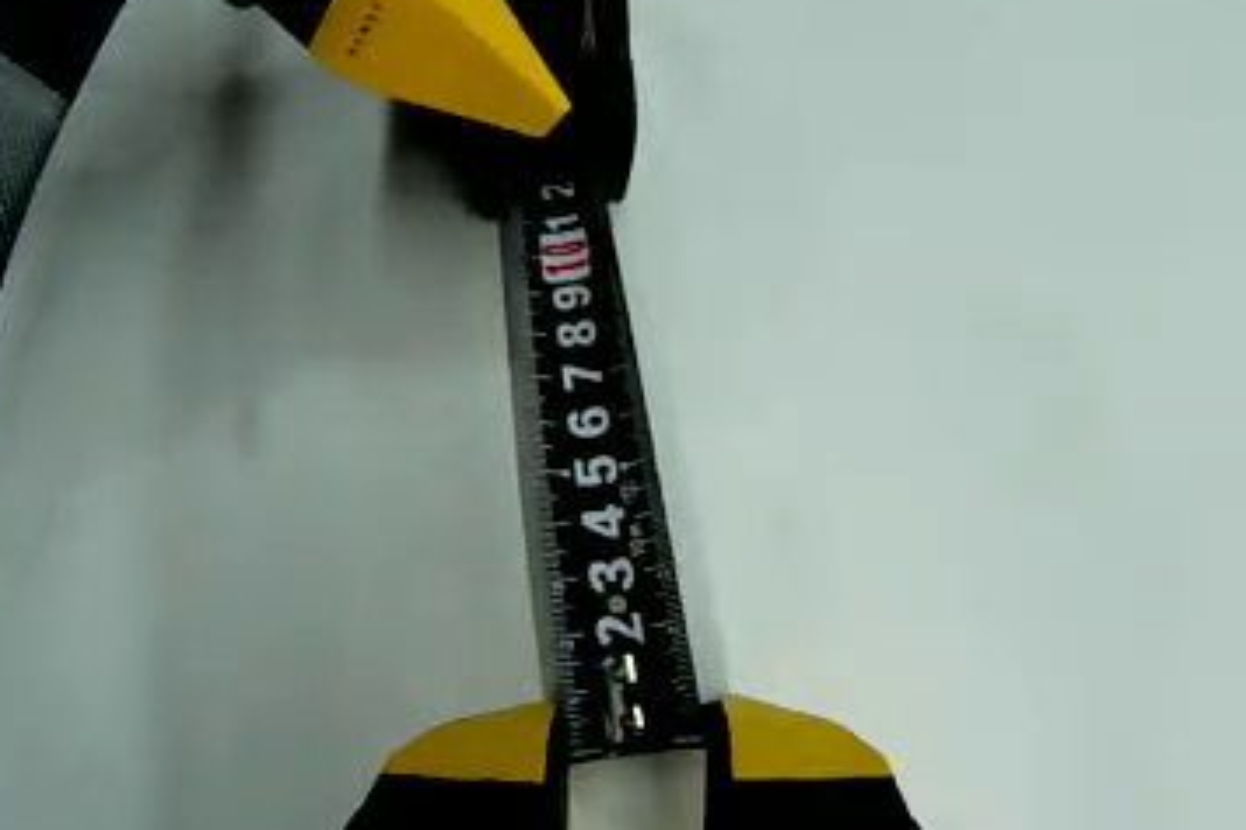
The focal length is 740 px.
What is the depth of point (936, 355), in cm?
15.6
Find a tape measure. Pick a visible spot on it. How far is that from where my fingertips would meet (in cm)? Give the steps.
Where the fingertips would meet: at (664, 674), depth ≈ 12.5 cm
Tape measure: at (610, 607), depth ≈ 11.5 cm
Forward = object depth − fingertip depth = 11.5 − 12.5 = -1.0 cm
Right of the fingertips ≈ -0.9 cm
Down from the fingertips ≈ -1.7 cm
Total distance = √(forward² + right² + down²) = √((-1.0)² + (-0.9)² + (-1.7)²) = 2.2 cm
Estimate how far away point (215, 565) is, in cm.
13.8
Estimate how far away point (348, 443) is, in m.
0.151
